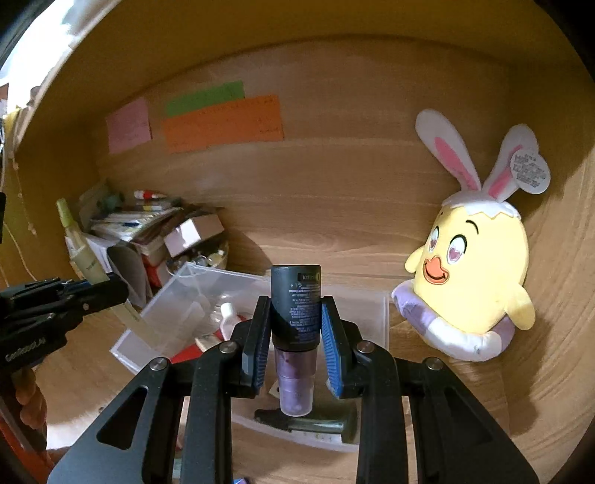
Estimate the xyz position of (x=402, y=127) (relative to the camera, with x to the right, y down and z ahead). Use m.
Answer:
(0.133, -0.146, 0.230)

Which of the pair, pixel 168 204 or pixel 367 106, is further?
pixel 168 204

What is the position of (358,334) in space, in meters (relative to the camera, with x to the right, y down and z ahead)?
(0.028, 0.037, 0.090)

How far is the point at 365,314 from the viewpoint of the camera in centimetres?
24.6

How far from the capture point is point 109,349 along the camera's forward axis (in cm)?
24.6

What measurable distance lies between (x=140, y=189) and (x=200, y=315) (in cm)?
28.8

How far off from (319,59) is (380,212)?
0.721 feet

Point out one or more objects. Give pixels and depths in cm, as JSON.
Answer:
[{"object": "yellow plush chick", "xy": [479, 268], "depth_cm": 15.6}, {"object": "dark-capped purple tube", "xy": [296, 317], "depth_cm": 10.7}]

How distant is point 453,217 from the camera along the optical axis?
19.1 cm

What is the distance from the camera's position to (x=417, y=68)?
7.11 inches

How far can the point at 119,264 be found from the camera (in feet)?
0.896

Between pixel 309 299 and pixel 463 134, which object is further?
pixel 463 134

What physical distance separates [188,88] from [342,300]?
362mm

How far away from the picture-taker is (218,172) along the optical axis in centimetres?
32.6

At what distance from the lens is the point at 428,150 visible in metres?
0.234

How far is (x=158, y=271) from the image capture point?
329mm

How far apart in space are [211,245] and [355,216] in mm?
226
